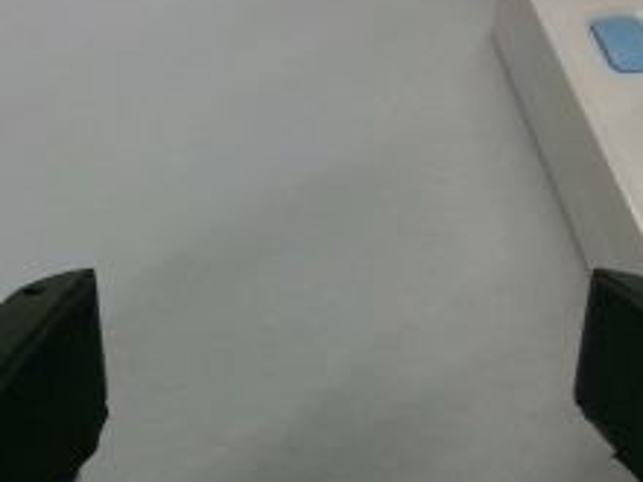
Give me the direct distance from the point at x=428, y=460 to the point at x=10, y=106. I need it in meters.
0.161 m.

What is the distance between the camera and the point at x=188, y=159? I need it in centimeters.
17.8 cm.

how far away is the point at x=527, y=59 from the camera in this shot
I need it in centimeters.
16.7 cm.

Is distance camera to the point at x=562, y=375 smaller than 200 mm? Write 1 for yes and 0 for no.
1

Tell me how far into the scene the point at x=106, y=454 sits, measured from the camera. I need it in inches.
5.3 in.

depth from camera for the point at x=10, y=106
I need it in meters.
0.195 m.

